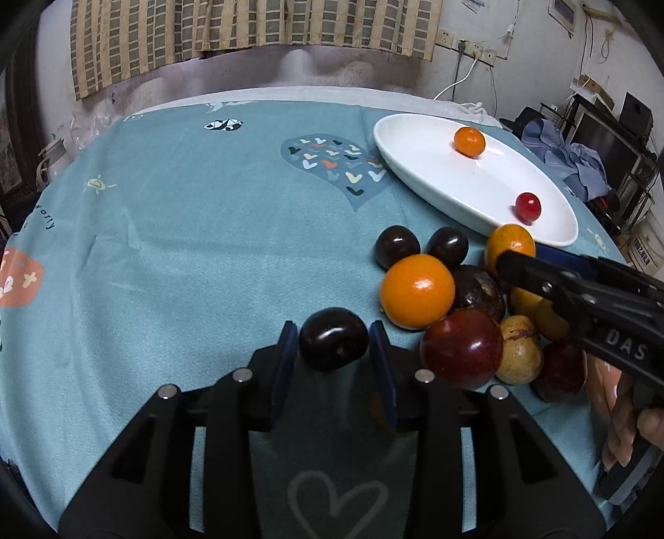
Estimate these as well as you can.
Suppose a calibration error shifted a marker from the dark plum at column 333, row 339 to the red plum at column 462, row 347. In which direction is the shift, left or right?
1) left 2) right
2
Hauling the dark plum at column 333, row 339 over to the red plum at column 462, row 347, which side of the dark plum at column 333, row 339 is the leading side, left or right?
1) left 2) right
2
